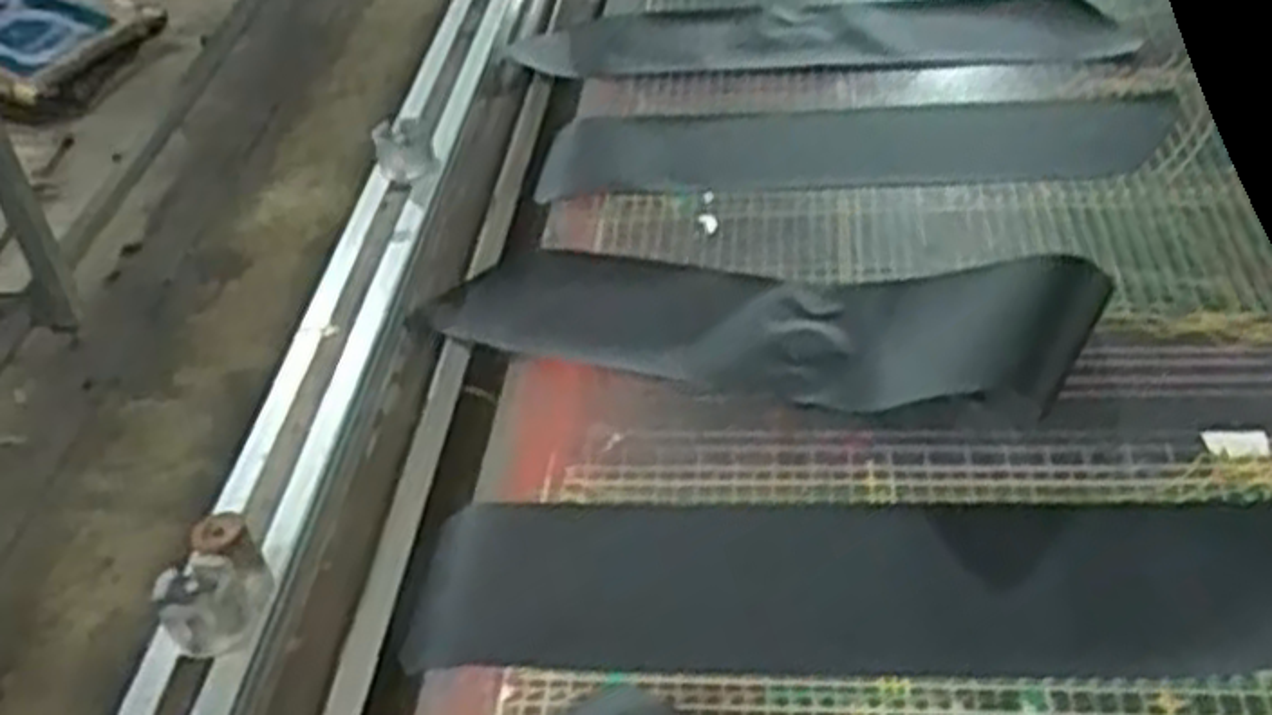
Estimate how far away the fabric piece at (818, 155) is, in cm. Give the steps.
Edge pixels: (545, 159), (1173, 128)
Physical span ≈ 41.1 cm
Span in the image = √((1173 − 545)² + (159 − 128)²) = 629 px
Focal length ≈ 1310 px
Distance from the camera = focal length × physical span / span in the image = 1310 × 41.1 / 629 = 85.6 cm
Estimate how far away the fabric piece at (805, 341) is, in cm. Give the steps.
Edge pixels: (413, 319), (1092, 328)
Physical span ≈ 37.9 cm
Span in the image = √((1092 − 413)² + (328 − 319)²) = 679 px
Distance from the camera = focal length × physical span / span in the image = 1310 × 37.9 / 679 = 73.1 cm
